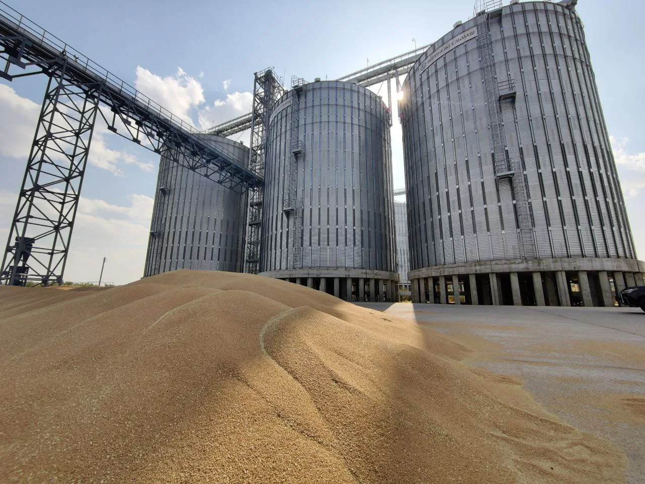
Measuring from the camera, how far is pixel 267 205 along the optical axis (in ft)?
109

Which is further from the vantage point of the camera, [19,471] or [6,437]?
[6,437]

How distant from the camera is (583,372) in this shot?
13.3 feet

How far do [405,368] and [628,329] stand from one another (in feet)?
28.5

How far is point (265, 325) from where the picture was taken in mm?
4281

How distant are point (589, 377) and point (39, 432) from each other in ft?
21.5

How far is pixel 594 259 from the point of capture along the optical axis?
17.3 meters

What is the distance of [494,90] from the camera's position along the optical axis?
21.3 metres

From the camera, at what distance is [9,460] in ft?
5.74

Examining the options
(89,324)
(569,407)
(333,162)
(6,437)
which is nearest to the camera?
(6,437)

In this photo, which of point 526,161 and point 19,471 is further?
point 526,161

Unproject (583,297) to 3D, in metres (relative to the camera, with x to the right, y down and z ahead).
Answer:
(17.07, 3.61, 16.67)

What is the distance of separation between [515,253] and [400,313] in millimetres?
11961

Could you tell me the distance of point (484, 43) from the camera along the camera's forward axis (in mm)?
22594

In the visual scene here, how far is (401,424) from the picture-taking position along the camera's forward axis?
2332 mm

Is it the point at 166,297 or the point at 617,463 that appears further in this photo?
the point at 166,297

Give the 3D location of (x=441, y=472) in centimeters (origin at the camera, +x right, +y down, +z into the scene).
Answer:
(89, 172, 190)

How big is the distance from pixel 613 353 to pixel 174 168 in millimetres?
44969

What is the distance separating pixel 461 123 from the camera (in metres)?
22.8

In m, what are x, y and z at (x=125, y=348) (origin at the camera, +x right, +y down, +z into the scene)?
(-2.66, 1.44, 3.45)

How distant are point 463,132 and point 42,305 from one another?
27921 millimetres

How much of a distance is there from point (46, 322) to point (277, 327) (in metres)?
4.47

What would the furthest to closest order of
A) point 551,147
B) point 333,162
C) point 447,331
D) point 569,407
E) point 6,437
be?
point 333,162, point 551,147, point 447,331, point 569,407, point 6,437
